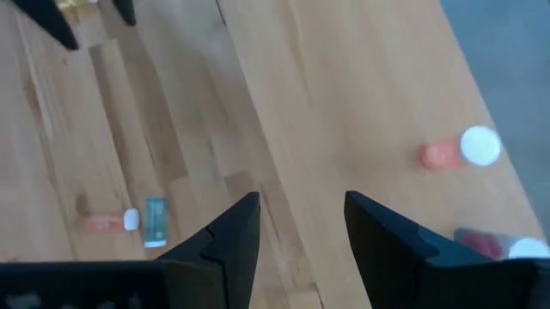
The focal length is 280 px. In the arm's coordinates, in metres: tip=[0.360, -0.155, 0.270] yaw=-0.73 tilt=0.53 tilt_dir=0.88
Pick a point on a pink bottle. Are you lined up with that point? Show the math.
Pink bottle: pixel (461, 150)
Where the gripper would land: (296, 202)
Error right in the image ≈ 0.109 m
Error up in the image ≈ 0.034 m
Image right, in the arm's axes = (cos(yaw), sin(yaw)) = (cos(-0.73), sin(-0.73)) = (0.745, -0.667)
Image up, in the arm's axes = (-sin(yaw), cos(yaw)) = (0.667, 0.745)
Move = error right × image right + error up × image up = 0.109 × (0.745, -0.667) + 0.034 × (0.667, 0.745) = (0.104, -0.047) m
Goal = tip + move = (0.360, -0.155) + (0.104, -0.047) = (0.464, -0.202) m
Distance to move = √(0.104² + (-0.047)²) = 0.114 m
Lined up (within 0.02 m)? 0.114 ≥ 0.02, so no
